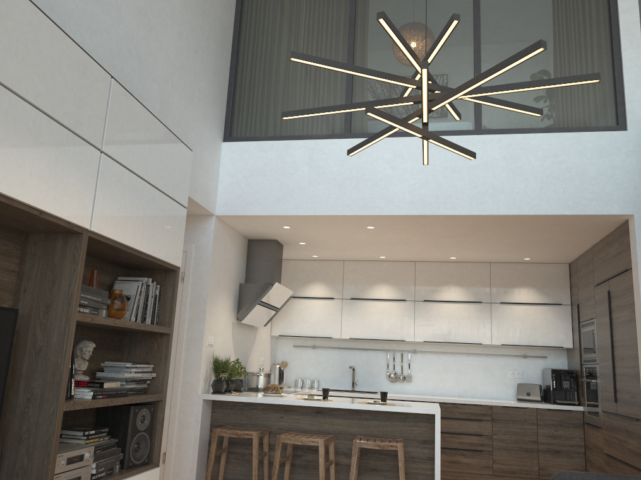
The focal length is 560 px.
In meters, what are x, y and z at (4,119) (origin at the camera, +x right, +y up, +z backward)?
(-1.16, 0.44, -2.06)

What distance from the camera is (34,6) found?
2214 mm

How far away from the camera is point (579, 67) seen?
15.6 ft

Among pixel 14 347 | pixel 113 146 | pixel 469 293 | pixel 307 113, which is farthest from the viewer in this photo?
pixel 469 293

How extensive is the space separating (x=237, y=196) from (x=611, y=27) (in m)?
3.53

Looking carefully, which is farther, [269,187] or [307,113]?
[269,187]

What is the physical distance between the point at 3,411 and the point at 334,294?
15.1 feet

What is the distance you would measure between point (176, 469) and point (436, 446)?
2.10 meters

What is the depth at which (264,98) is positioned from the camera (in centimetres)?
525

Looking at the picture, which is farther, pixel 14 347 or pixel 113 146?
pixel 113 146

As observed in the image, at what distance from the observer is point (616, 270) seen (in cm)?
476

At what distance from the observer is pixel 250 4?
18.1ft

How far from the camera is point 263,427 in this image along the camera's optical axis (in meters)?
4.74

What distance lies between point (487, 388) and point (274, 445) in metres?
2.96

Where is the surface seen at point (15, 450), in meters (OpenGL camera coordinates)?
(-1.31, -0.90, -2.40)

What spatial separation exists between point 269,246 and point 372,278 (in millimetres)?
1494

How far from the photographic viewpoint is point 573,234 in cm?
506

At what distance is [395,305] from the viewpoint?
661cm

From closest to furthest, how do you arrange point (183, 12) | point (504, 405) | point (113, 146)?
1. point (113, 146)
2. point (183, 12)
3. point (504, 405)

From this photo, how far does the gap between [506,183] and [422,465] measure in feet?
7.79

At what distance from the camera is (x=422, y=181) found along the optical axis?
15.5 ft

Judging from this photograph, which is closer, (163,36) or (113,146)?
(113,146)

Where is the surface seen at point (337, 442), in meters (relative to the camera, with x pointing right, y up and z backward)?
(0.14, -1.67, -4.60)
